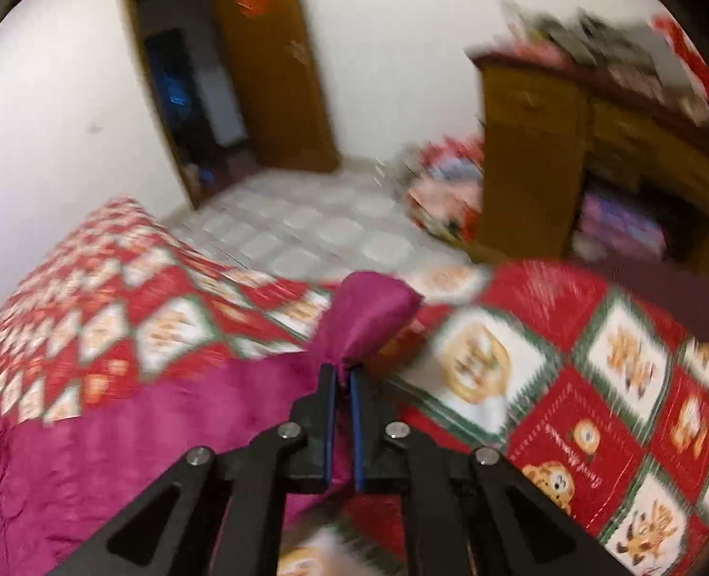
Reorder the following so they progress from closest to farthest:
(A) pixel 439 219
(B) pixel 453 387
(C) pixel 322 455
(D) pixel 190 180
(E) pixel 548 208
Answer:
(C) pixel 322 455 → (B) pixel 453 387 → (E) pixel 548 208 → (A) pixel 439 219 → (D) pixel 190 180

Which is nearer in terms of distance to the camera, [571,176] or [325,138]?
[571,176]

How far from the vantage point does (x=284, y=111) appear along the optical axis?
1.714 metres

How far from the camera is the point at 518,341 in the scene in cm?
14.8

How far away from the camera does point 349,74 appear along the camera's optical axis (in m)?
1.323

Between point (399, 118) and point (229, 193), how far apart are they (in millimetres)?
1380

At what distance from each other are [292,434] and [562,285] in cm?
19.4

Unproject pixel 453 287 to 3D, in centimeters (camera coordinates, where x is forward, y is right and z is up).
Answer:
(20.8, 7.3, 0.1)

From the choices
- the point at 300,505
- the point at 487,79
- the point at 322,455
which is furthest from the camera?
the point at 487,79

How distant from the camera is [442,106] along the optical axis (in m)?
1.142

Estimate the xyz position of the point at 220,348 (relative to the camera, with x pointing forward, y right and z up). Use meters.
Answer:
(0.204, -0.101, -0.046)

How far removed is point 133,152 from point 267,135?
1.025 meters

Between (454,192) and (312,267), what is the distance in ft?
2.083

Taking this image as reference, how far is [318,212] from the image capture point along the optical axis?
1.485 m

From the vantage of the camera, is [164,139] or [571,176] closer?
[571,176]

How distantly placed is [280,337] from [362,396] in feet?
0.532

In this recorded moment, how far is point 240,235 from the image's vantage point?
4.841ft

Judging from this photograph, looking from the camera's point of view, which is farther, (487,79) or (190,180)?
(190,180)

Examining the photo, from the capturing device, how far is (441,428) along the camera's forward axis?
12.1cm

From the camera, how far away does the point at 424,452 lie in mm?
64

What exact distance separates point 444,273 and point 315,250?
40.94 inches

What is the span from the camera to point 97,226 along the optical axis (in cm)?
58.0

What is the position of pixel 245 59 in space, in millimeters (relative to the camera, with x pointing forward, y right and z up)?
(1522, -743, 1654)
